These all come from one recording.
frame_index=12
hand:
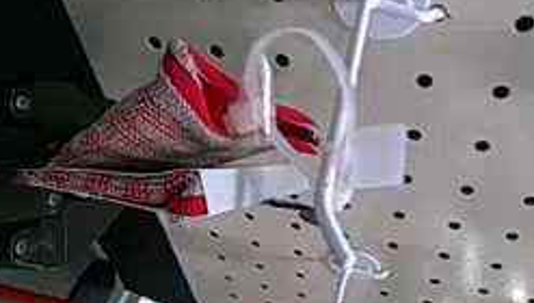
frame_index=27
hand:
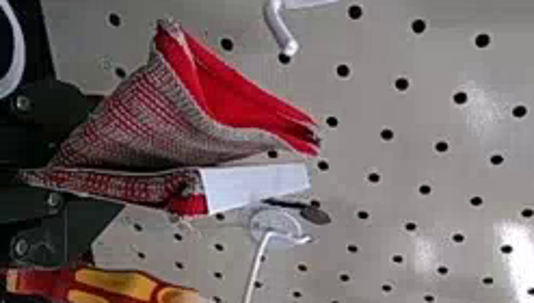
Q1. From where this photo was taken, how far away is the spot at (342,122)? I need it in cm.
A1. 24.6

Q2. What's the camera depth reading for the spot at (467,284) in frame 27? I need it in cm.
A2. 28.8

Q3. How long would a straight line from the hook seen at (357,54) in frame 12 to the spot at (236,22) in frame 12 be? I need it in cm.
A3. 7.0

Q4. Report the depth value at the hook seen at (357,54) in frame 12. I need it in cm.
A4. 14.1

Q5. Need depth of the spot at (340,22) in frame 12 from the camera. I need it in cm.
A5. 17.8

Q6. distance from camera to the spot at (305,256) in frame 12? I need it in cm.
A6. 30.7

